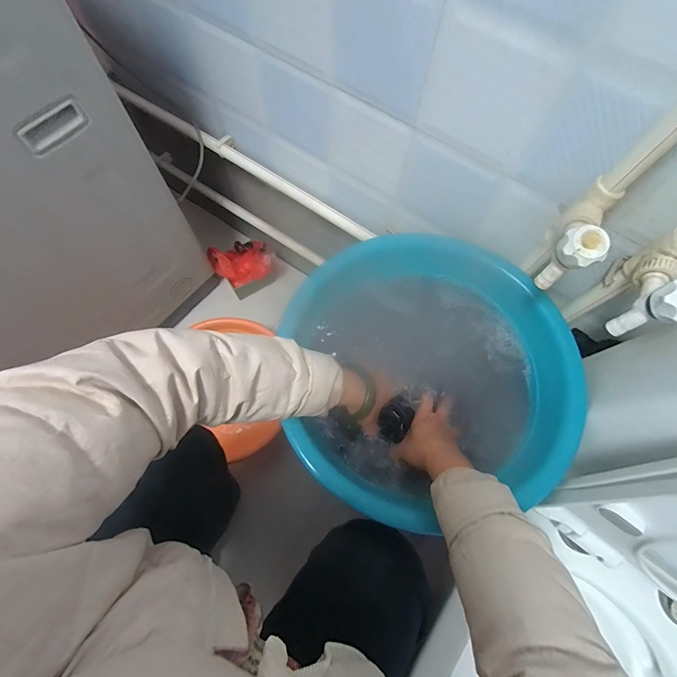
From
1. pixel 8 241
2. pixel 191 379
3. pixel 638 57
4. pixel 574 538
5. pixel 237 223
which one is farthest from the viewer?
pixel 237 223

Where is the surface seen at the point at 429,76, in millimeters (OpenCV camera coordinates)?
(116, -332, 436)

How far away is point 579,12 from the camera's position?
1.035 feet

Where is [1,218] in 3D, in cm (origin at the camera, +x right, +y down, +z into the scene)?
(-51.5, -18.3, 52.5)

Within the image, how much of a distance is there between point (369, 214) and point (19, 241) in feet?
2.022

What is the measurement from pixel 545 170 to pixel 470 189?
105mm

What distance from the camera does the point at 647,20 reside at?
292 millimetres

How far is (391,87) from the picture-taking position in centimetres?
49.0

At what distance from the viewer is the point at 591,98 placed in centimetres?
35.6

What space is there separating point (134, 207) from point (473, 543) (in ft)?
2.499

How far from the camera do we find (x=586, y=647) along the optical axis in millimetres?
230

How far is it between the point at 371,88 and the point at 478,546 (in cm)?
59.4

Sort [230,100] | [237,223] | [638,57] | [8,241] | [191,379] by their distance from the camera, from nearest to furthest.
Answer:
1. [191,379]
2. [638,57]
3. [8,241]
4. [230,100]
5. [237,223]

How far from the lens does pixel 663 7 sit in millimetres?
282

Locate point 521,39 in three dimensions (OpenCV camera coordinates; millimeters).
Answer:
(190, -310, 357)

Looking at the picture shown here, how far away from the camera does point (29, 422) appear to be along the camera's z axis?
7.71 inches

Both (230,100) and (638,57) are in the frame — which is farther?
(230,100)

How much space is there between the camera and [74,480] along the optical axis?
0.198m

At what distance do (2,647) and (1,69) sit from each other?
57.3 centimetres

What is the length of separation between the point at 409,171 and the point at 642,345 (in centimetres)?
41.2

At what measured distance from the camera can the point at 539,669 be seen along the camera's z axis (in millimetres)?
223

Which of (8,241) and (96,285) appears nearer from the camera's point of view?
(8,241)

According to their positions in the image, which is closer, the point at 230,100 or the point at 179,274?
the point at 230,100
